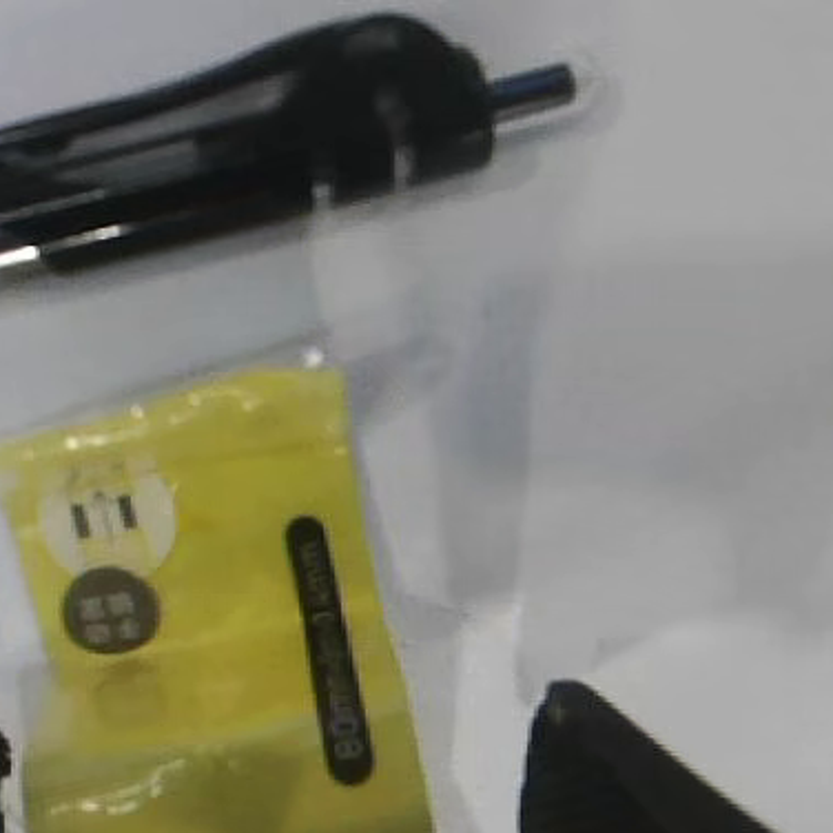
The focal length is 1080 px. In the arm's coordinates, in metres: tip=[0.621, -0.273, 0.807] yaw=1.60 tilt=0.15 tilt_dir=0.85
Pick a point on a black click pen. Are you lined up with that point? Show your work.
Black click pen: at (344, 111)
Where the gripper would land: (257, 719)
Error right in the picture ~ 0.009 m
Error up in the picture ~ 0.063 m
Picture right, in the arm's axes = (cos(yaw), sin(yaw)) = (cos(1.60), sin(1.60)) = (-0.029, 1.000)
Picture up, in the arm's axes = (-sin(yaw), cos(yaw)) = (-1.000, -0.029)
Move = error right * picture right + error up * picture up = 0.009 * (-0.029, 1.000) + 0.063 * (-1.000, -0.029) = (-0.063, 0.007) m
Goal = tip + move = (0.621, -0.273) + (-0.063, 0.007) = (0.558, -0.266) m
Distance to move = sqrt((-0.063)**2 + 0.007**2) = 0.063 m
Lined up (within 0.02 m)? 0.063 >= 0.02, so no
